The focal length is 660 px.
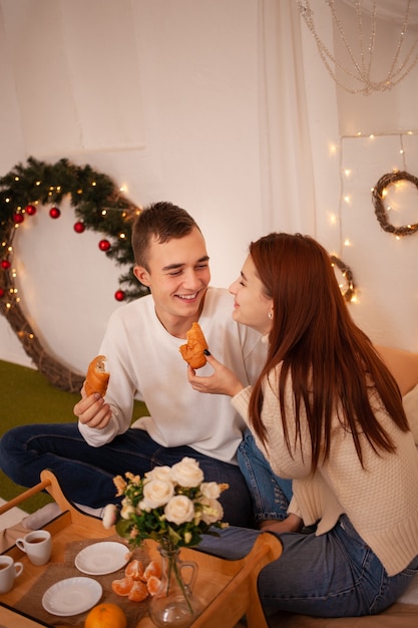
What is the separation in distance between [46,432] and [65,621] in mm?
1088

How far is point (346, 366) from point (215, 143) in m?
2.33

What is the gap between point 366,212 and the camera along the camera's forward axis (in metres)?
3.26

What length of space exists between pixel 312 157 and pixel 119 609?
2.42 m

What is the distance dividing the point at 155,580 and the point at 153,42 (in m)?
3.31

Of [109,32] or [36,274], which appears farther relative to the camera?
[36,274]

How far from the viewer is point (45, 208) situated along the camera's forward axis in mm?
5023

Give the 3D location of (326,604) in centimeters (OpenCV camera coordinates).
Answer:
(34, 85, 194)

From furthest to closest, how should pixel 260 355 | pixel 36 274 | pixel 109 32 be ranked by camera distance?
pixel 36 274, pixel 109 32, pixel 260 355

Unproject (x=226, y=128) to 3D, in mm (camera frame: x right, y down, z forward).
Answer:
(99, -1073, 3840)

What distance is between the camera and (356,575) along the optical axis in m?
1.94

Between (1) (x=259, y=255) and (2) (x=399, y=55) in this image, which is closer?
(1) (x=259, y=255)

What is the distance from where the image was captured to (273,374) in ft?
6.36

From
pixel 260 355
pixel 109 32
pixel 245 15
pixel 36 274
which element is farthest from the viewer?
pixel 36 274

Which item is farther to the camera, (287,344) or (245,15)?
(245,15)

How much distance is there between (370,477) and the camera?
1891mm

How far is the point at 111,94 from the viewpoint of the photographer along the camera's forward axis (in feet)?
14.9

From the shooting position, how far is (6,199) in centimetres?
494

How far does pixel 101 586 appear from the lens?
1.84 meters

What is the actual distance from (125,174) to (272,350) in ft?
9.07

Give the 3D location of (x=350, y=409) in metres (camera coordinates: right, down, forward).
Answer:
(0.40, 0.27, 1.88)

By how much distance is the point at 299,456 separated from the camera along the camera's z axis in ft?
6.32

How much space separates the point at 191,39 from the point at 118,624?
325cm
